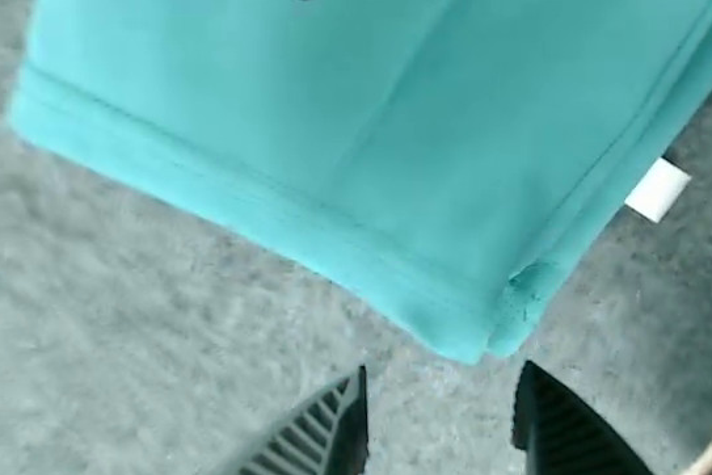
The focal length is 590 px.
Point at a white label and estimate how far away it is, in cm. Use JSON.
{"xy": [654, 186], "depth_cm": 14.7}
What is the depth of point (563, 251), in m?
0.144
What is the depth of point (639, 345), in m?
0.163
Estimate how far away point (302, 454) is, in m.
0.103
